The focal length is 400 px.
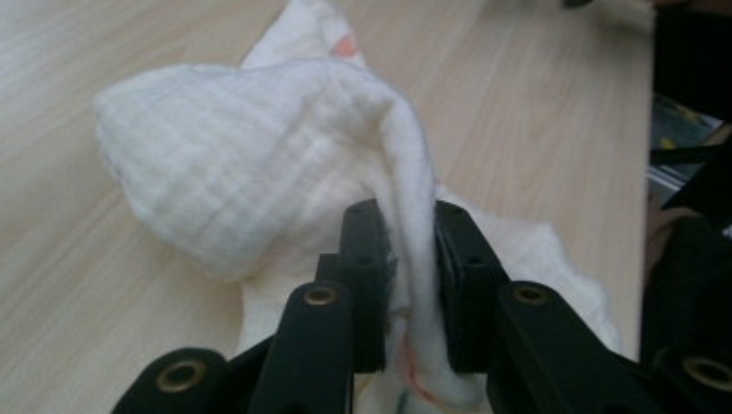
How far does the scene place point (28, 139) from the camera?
0.158 m

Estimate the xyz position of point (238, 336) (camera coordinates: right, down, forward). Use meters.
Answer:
(-0.042, 0.042, 0.129)

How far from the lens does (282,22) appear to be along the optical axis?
208mm

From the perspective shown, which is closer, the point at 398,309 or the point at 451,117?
the point at 398,309

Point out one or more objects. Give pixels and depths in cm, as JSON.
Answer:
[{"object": "cloth", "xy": [252, 144], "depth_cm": 11.1}]

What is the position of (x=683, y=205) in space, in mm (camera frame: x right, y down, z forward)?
(348, -2, 431)

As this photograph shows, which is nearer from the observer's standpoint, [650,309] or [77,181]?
[77,181]

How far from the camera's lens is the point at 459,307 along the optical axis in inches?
3.06

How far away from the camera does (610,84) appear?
0.903 ft

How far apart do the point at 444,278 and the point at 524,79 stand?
0.211 m

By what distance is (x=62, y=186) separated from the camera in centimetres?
15.1

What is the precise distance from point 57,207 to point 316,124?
0.105 meters

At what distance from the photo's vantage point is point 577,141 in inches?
9.30

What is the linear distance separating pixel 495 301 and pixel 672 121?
1.838m

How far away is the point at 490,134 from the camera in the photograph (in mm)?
221

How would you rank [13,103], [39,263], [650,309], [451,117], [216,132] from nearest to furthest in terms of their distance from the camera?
[216,132] < [39,263] < [13,103] < [451,117] < [650,309]

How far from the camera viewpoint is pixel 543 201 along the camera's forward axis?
8.08 inches

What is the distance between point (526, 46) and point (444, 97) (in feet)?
0.311
